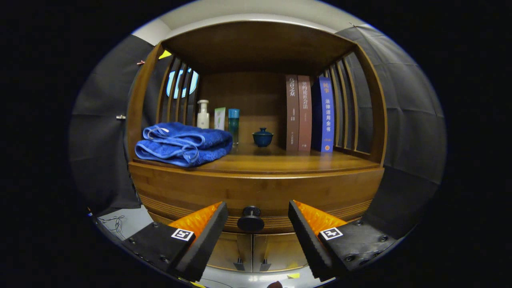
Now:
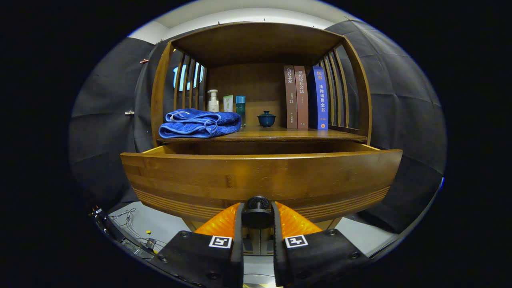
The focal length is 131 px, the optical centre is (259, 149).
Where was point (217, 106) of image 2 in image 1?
[206, 120]
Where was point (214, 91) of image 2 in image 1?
[205, 102]
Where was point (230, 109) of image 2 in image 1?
[221, 125]
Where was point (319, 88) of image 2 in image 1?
[325, 103]
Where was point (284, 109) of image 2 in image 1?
[283, 127]
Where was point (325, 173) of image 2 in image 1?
hidden
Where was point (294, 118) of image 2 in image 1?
[294, 138]
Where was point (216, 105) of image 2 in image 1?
[205, 119]
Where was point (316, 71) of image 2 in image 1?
[322, 82]
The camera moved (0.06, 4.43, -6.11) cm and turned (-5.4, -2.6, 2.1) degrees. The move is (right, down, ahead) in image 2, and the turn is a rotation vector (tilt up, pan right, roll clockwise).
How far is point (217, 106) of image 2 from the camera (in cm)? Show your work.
Match in image 1: (206, 120)
Lens distortion: too large to triangulate
Depth ~ 46.2 cm
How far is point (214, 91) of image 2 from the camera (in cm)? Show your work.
Match in image 1: (205, 102)
Lens distortion: too large to triangulate
Depth ~ 43.8 cm
